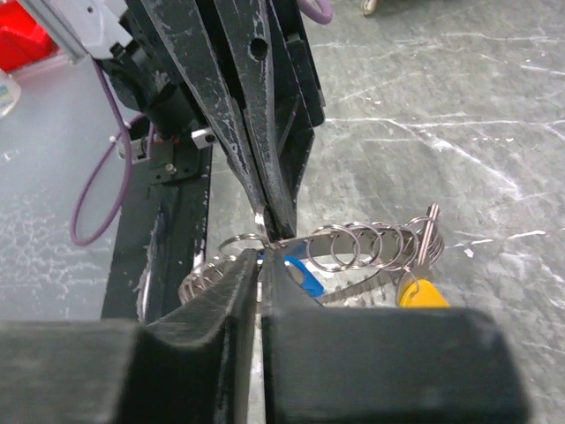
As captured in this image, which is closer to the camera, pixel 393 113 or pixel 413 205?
pixel 413 205

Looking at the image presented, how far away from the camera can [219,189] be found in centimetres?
45.5

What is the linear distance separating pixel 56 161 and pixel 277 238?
1.775 feet

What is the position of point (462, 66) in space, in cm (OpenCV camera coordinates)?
(20.6, -16.6, 43.9)

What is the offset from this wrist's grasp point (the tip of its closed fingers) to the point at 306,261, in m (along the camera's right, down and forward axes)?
(0.019, 0.004, 0.020)

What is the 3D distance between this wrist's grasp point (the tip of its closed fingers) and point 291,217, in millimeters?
26

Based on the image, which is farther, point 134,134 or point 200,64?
point 134,134

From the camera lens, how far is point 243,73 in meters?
0.160

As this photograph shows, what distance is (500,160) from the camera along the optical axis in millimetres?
368

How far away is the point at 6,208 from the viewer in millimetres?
553

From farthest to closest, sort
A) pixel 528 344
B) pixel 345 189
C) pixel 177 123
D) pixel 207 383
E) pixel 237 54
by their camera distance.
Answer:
pixel 177 123 → pixel 345 189 → pixel 528 344 → pixel 237 54 → pixel 207 383

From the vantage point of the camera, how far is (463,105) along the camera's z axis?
41.1cm

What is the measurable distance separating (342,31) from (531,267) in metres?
0.386

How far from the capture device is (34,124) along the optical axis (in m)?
0.647

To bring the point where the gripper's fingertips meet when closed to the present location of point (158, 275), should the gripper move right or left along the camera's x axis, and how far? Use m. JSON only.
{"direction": "left", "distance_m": 0.127}

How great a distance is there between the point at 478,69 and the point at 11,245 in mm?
628

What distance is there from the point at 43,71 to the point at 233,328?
860 mm

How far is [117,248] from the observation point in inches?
17.61

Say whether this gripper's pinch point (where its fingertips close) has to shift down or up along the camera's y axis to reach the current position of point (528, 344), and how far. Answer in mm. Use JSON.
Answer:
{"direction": "down", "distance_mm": 81}

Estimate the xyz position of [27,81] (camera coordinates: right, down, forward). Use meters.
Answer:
(-0.501, -0.256, 0.736)

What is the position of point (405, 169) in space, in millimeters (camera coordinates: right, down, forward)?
(126, -44, 394)

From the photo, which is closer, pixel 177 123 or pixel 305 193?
pixel 305 193

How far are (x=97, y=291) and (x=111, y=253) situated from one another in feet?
0.153

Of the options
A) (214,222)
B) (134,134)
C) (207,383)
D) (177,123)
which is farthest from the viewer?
(134,134)

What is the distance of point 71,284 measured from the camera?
44.4 cm

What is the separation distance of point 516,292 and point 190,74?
0.296 metres

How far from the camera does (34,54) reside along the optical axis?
75.7 cm
